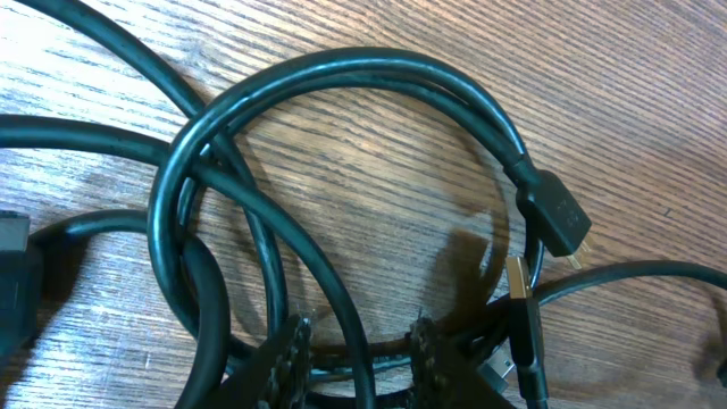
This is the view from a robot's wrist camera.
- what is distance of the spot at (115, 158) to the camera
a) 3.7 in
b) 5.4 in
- a
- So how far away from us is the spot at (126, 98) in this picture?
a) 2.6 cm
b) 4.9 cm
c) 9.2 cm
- c
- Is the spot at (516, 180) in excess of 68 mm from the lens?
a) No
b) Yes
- b
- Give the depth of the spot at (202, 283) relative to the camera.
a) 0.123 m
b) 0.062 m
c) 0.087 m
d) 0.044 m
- c
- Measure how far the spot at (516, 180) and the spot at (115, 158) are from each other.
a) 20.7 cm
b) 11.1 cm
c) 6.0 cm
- b
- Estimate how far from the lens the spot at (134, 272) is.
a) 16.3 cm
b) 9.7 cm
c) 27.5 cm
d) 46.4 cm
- b
